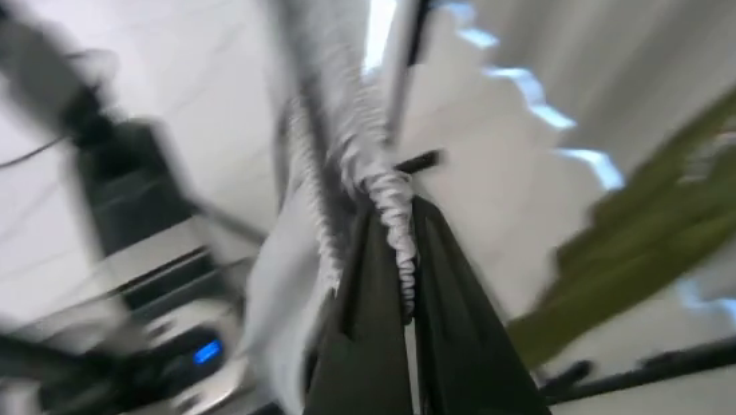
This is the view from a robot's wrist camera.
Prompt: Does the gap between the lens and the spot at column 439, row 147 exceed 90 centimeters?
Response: yep

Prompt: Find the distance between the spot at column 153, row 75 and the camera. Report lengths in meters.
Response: about 1.423 meters

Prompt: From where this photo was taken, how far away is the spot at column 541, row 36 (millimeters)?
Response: about 1418 millimeters

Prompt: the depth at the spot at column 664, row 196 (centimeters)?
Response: about 50.7 centimeters

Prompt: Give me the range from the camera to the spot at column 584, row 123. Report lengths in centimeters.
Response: about 135.2 centimeters

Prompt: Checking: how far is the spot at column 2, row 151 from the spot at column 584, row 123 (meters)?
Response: about 1.743 meters

